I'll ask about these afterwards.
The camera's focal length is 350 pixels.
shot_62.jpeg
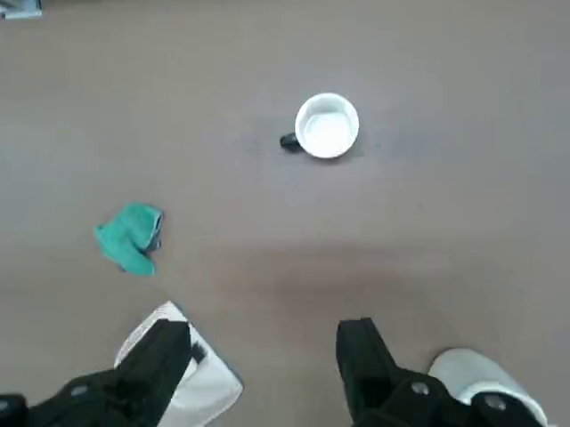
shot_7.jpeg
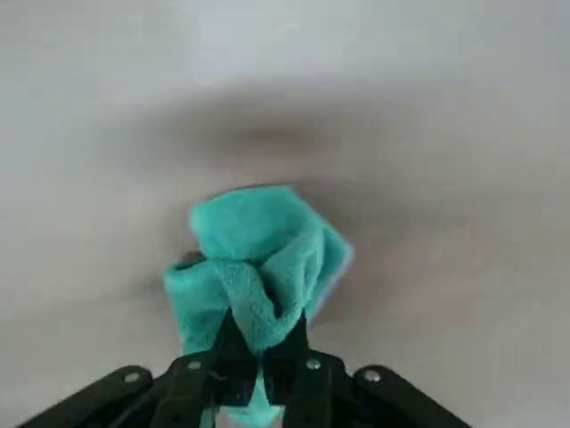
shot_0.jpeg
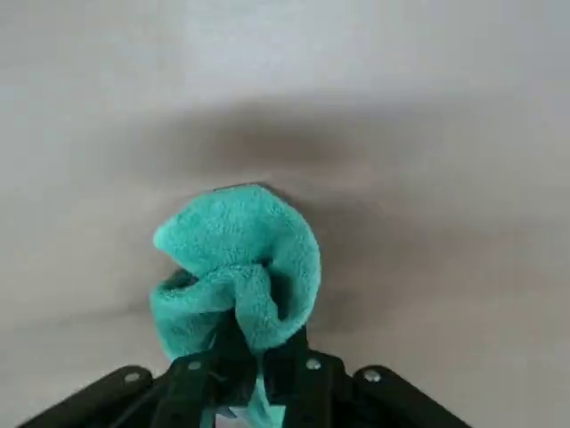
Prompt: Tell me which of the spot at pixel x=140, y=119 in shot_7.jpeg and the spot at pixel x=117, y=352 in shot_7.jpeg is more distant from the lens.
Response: The spot at pixel x=117, y=352 in shot_7.jpeg

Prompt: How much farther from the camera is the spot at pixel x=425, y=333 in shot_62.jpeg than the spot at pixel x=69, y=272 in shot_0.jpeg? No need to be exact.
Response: 45 cm

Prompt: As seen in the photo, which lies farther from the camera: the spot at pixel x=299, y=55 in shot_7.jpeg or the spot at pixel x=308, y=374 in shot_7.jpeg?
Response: The spot at pixel x=299, y=55 in shot_7.jpeg

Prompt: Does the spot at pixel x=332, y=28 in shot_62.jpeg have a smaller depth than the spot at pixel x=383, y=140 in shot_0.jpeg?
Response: No

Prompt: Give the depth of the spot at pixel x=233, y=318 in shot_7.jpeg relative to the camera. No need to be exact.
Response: Approx. 13 cm

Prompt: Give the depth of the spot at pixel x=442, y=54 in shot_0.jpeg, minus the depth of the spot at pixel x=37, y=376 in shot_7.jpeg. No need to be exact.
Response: -7 cm

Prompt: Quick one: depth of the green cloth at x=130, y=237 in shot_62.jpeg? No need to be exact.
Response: Approx. 62 cm

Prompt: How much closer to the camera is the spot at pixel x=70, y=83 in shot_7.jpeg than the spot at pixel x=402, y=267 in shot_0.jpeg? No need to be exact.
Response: 3 cm

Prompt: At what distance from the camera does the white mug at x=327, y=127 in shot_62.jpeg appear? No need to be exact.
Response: Approx. 58 cm

